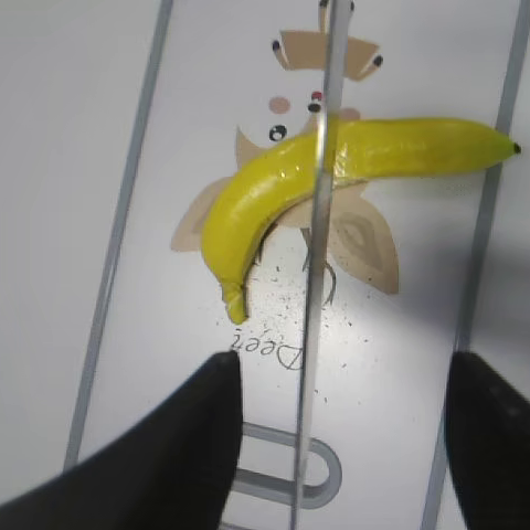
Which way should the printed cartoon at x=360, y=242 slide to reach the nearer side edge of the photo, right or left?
Right.
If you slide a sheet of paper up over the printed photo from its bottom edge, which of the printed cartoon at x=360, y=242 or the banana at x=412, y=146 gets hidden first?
The printed cartoon.
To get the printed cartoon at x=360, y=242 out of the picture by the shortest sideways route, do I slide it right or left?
Right.
